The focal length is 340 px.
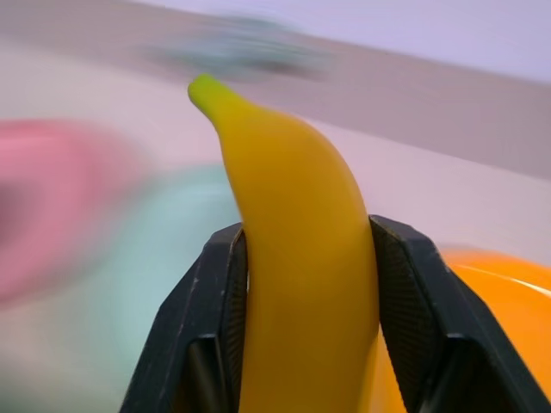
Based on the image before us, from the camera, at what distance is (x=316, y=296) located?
79 mm

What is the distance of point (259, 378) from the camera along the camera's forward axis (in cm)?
7.8

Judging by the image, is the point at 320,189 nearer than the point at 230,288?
No

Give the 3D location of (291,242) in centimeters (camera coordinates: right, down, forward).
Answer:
(0.5, 0.9, 8.4)

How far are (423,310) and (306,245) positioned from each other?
0.098 feet

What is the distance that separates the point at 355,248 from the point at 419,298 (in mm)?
23

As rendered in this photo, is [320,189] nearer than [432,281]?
No

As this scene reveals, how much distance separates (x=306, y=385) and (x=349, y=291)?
24mm

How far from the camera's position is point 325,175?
9.1 centimetres

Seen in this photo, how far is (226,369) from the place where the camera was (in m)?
0.063

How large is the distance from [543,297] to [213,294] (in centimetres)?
26.4

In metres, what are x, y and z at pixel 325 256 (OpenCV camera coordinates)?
(0.013, 0.012, 0.082)

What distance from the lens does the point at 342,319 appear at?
79 millimetres

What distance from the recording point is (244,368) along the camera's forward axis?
78mm

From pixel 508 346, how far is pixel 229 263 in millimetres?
53

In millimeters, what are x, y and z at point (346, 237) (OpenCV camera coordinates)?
(19, 8, 85)

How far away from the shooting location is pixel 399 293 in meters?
0.071

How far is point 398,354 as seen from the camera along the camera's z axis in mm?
72

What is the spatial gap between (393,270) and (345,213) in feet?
0.063

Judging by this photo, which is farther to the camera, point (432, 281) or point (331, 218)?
point (331, 218)

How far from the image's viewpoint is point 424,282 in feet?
0.209
